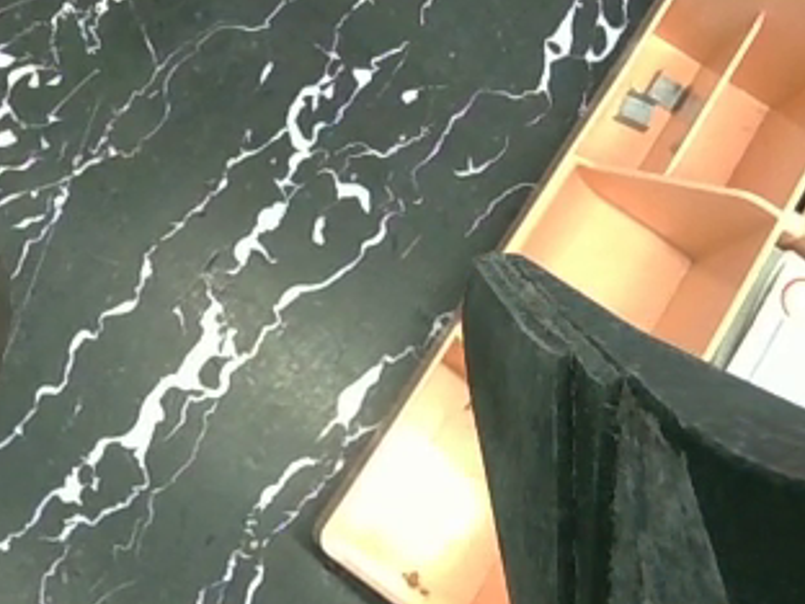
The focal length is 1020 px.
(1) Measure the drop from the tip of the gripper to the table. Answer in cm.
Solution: 24.0
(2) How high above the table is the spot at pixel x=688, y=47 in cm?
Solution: 1.8
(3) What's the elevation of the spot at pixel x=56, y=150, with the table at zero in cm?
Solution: 0.0
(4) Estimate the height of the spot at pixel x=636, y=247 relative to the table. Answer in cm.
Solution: 2.5
